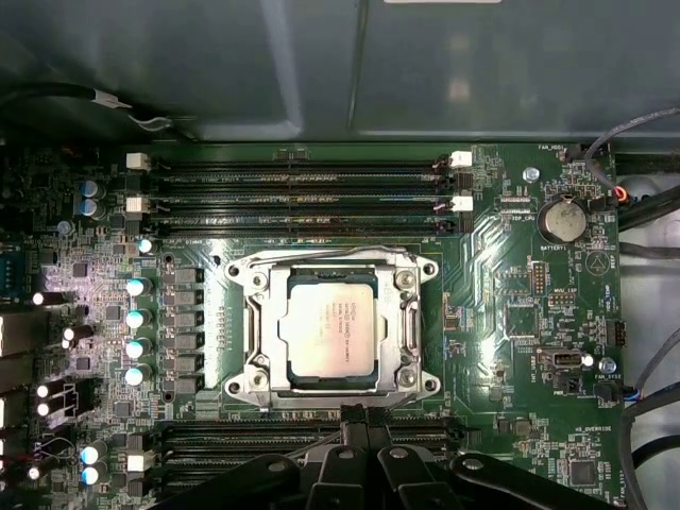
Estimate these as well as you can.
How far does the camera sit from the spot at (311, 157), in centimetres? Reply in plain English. In this image, the depth of the spot at (311, 157) is roughly 20.6 centimetres.
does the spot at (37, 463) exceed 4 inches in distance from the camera yes
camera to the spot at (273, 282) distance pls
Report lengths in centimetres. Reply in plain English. The distance between the lens and the spot at (273, 282) is 19.7 centimetres.
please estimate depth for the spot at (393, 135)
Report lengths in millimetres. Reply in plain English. The depth of the spot at (393, 135) is 202 millimetres.
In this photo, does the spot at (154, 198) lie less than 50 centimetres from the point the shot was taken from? yes
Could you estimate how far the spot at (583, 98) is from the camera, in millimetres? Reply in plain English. The camera is separated from the spot at (583, 98) by 163 millimetres.
